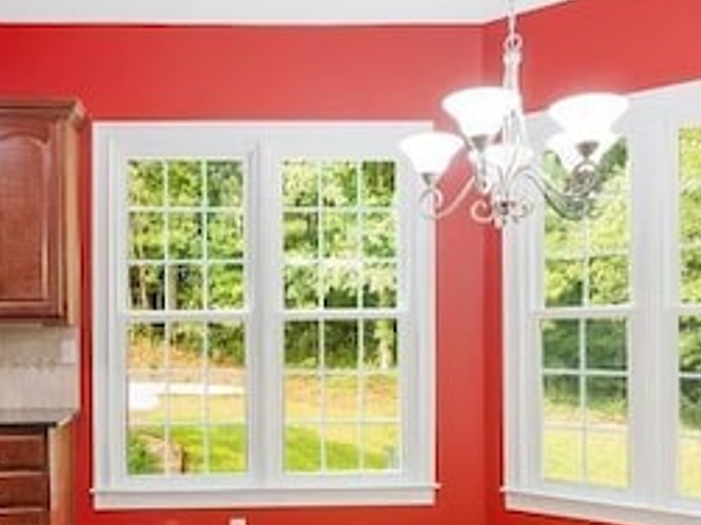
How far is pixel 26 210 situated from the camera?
4447 mm

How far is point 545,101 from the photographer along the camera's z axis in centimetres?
503

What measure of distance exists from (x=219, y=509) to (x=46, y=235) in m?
1.62

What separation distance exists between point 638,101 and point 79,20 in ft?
8.86

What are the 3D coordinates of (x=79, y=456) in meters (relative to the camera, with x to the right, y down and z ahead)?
(-1.37, 0.98, 4.86)

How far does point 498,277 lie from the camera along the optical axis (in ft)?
16.8

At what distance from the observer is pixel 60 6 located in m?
4.91

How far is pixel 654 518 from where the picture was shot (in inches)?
179

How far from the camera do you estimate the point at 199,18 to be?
5049 mm

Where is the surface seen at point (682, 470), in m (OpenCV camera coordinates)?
(1.43, 0.92, 4.52)

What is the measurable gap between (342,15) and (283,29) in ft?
0.99

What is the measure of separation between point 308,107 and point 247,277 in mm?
918

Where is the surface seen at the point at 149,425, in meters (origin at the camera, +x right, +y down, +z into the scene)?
(-1.03, 0.83, 4.95)

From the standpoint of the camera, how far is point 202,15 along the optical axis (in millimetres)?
5044

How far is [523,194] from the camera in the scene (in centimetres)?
506

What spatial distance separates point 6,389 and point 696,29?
359 cm

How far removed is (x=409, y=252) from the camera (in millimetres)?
5158

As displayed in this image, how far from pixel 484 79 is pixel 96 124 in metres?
1.97
